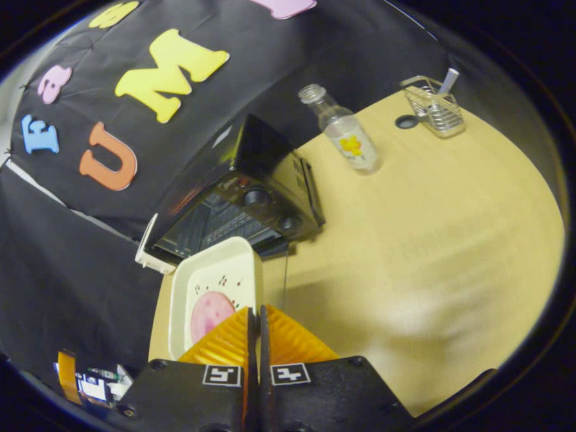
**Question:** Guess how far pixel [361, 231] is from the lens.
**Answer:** 12.5 in

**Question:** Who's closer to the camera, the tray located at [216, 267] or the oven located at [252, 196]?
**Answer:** the tray

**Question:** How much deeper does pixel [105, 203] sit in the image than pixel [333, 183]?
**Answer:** 10.5 in

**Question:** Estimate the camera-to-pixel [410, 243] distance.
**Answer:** 9.8 in

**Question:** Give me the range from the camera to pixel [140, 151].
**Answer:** 23.5 in

